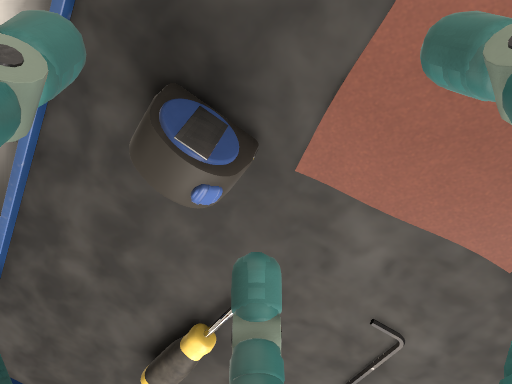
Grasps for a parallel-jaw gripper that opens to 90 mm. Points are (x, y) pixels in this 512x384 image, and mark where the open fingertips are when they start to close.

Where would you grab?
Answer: [[135, 109], [241, 187]]

